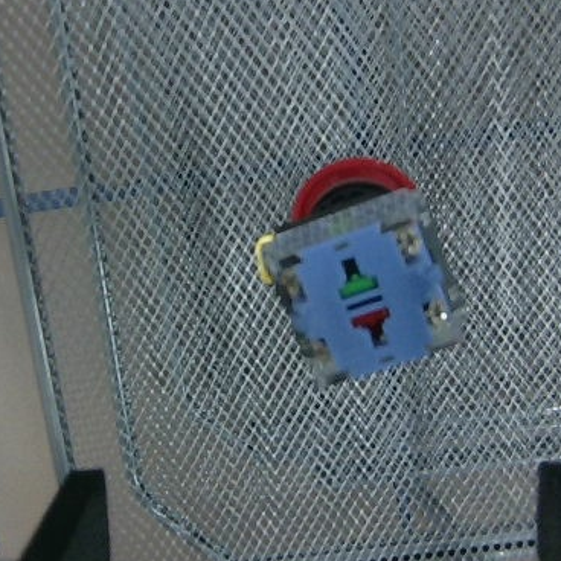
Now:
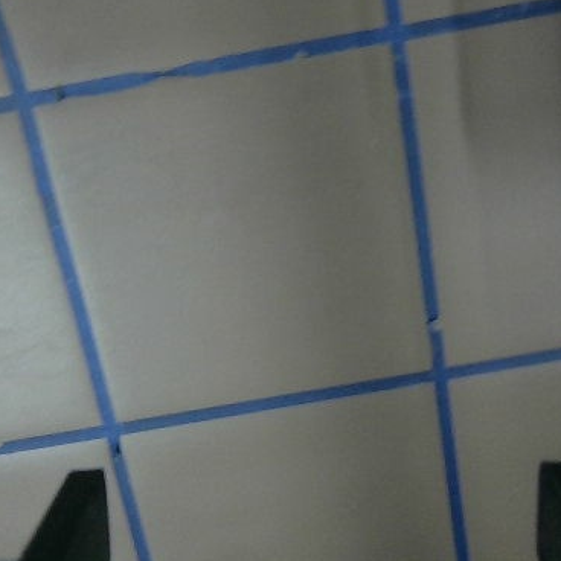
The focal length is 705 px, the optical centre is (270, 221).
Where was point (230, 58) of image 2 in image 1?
out of view
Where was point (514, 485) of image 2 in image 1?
out of view
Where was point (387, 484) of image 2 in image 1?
out of view
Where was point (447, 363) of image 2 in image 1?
out of view
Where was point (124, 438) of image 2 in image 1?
out of view
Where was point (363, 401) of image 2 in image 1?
out of view
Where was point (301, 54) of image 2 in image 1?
out of view
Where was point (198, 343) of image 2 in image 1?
out of view
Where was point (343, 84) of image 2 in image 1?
out of view
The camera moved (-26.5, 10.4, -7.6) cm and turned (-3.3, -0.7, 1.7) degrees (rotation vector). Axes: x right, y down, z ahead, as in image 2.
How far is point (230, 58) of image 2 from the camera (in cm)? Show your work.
Match in image 1: out of view, so can't triangulate
Depth ≈ 44.3 cm
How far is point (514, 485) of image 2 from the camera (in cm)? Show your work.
Match in image 1: out of view, so can't triangulate
Depth ≈ 53.5 cm
